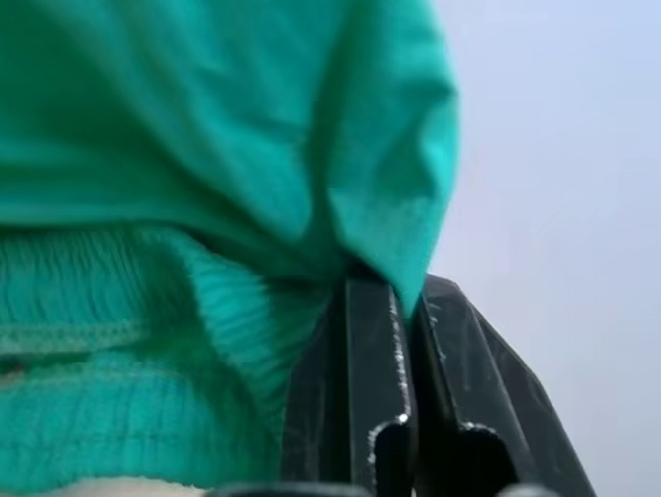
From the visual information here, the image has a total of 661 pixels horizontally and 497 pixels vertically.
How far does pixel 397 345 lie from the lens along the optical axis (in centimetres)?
6.6

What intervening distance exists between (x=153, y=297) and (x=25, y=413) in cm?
3.1

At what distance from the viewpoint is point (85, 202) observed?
0.10m

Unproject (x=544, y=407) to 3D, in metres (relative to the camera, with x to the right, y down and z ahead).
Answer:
(0.025, 0.019, 0.062)

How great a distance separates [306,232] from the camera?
9.0 cm

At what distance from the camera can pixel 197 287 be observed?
0.10m

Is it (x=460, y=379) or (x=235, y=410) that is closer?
(x=460, y=379)

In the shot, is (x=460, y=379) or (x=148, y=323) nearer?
(x=460, y=379)

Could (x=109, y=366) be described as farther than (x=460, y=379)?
Yes

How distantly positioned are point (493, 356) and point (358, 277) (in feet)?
0.07

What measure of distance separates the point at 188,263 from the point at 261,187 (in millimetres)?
21

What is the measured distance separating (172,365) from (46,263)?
3.5cm

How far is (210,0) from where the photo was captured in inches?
3.07

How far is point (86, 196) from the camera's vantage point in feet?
0.34

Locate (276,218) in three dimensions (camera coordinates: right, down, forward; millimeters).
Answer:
(-9, -5, 90)

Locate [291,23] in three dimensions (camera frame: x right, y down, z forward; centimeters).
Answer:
(-0.6, -3.3, 7.9)

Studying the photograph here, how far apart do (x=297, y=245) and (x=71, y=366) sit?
0.05 metres

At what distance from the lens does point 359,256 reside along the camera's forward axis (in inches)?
3.05

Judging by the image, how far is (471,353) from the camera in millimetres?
67

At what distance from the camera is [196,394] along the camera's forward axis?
97mm

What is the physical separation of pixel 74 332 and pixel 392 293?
6.8 cm
